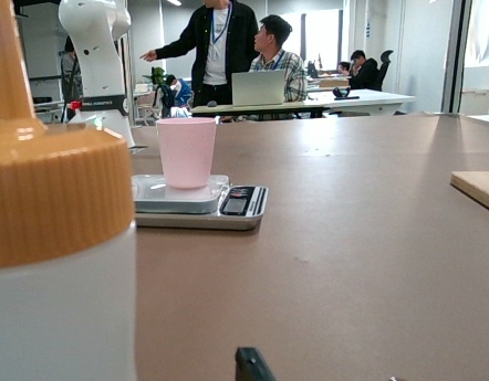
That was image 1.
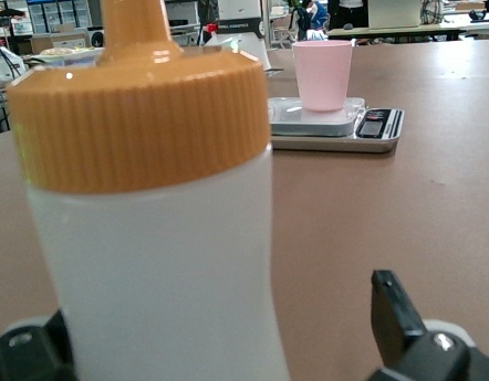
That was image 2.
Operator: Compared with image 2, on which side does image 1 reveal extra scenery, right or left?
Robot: right
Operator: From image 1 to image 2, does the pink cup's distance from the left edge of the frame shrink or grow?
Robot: grow
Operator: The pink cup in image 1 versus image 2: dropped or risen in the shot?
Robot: dropped
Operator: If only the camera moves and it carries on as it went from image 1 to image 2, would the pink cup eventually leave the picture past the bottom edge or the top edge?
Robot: the top edge
